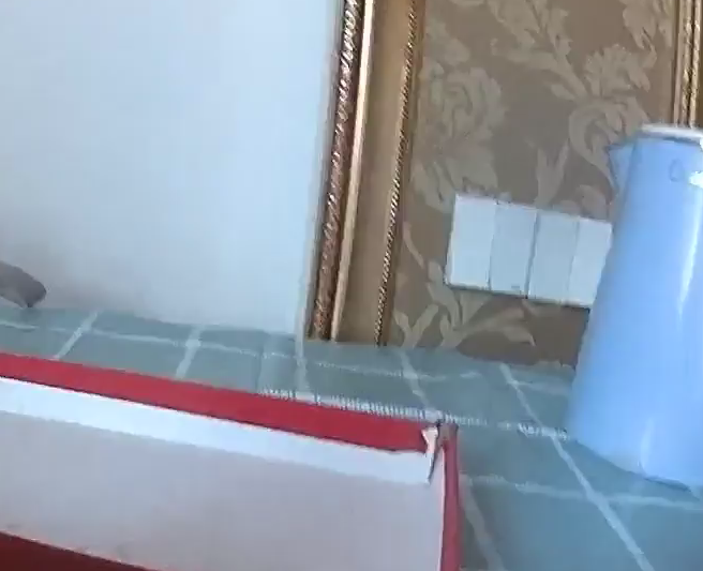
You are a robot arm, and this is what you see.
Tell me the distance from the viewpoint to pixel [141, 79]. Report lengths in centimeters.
81.6 cm.

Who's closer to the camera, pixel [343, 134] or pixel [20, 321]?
Pixel [20, 321].

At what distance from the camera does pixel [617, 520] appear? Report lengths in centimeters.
42.7 cm.

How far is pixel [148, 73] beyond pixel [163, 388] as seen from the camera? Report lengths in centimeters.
38.9 cm.

